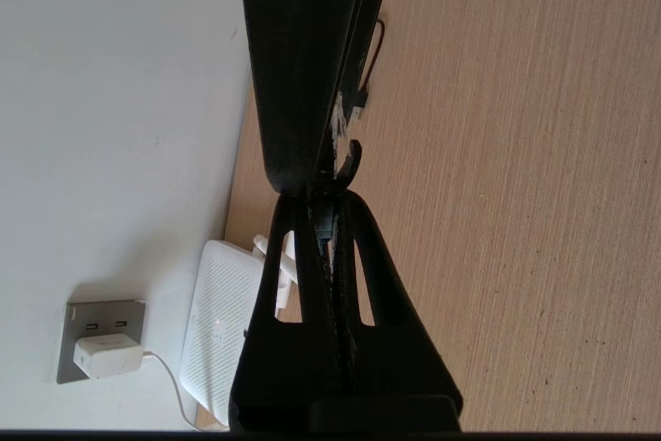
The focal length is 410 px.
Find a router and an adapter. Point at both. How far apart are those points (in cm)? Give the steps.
Router: at (216, 326), depth: about 49.3 cm
Adapter: at (106, 354), depth: about 42.8 cm
Difference in the image plane: about 10.6 cm
Depth difference = 49.3 - 42.8 = 6.5 cm
Distance = sqrt(difference in the image plane^2 + depth difference^2) = sqrt(10.6^2 + 6.5^2) = 12.4 cm
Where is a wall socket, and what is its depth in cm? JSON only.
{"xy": [69, 339], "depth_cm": 43.4}
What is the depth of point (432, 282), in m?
0.36
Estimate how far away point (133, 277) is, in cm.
48.2
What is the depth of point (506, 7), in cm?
33.8
